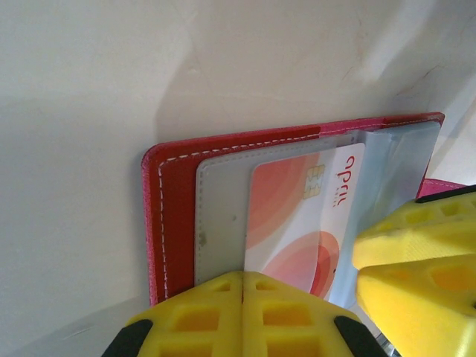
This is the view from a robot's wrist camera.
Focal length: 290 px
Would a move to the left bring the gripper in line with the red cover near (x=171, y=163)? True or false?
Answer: True.
